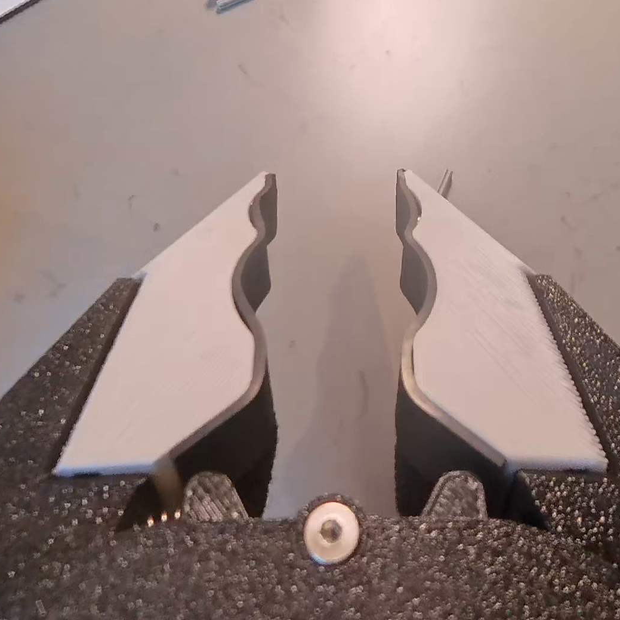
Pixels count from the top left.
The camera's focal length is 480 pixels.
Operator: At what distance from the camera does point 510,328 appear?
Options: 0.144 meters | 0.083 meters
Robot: 0.083 meters
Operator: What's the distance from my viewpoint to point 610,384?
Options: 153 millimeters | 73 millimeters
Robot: 73 millimeters
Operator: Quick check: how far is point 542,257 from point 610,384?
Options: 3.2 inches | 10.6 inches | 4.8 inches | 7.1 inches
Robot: 4.8 inches
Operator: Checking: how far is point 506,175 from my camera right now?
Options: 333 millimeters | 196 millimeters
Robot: 196 millimeters
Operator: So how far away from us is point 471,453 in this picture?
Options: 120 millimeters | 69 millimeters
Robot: 69 millimeters
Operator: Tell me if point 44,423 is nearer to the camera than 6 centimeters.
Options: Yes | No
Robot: No
